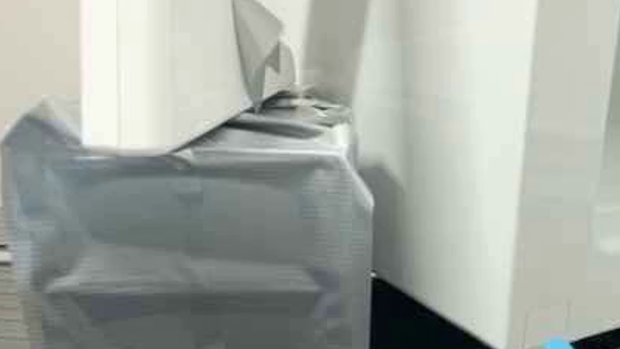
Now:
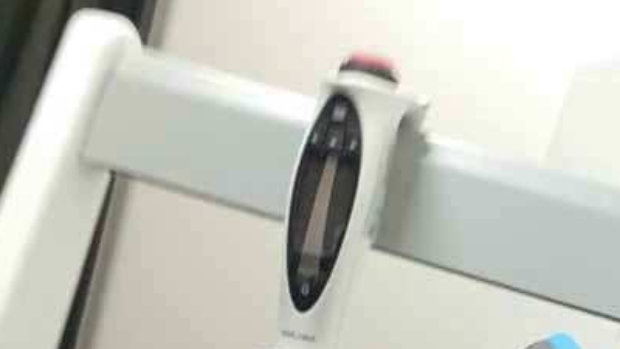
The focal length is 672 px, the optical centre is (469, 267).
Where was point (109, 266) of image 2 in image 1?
out of view
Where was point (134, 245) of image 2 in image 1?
out of view
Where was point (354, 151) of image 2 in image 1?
out of view
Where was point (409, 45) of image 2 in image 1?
out of view
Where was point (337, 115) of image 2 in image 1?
out of view
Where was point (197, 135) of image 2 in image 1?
out of view
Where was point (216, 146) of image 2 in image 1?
out of view
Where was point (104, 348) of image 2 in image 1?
out of view
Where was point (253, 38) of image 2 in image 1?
out of view
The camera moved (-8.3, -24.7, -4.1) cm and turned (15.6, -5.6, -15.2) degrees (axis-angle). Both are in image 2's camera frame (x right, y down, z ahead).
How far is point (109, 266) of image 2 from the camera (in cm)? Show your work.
Match in image 1: out of view, so can't triangulate
Estimated depth ≈ 118.7 cm
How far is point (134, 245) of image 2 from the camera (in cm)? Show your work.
Match in image 1: out of view, so can't triangulate
Estimated depth ≈ 117.3 cm
